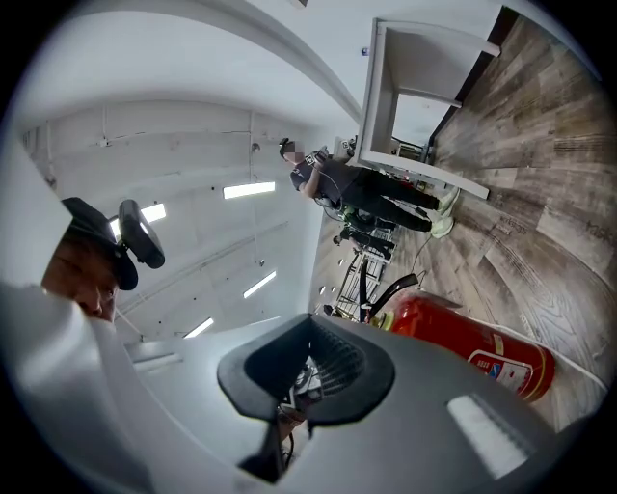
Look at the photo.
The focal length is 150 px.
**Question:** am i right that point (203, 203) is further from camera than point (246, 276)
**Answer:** no

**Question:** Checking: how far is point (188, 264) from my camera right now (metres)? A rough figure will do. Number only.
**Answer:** 2.4

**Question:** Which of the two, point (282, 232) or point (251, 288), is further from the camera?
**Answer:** point (282, 232)

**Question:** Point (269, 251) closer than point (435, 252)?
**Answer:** no

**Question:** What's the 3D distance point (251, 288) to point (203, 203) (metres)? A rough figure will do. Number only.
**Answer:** 2.3

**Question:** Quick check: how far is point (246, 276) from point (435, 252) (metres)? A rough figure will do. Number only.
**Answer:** 4.6

